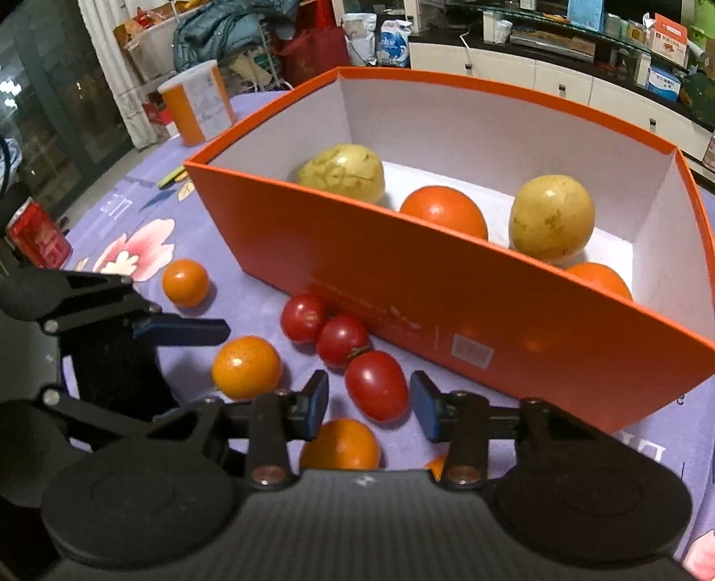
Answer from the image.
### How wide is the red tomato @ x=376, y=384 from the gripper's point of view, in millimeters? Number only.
26

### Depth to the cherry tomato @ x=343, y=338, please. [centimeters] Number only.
18.1

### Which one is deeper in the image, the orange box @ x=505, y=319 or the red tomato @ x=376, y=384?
red tomato

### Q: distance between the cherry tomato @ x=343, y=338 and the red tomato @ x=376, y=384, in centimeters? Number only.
4.6

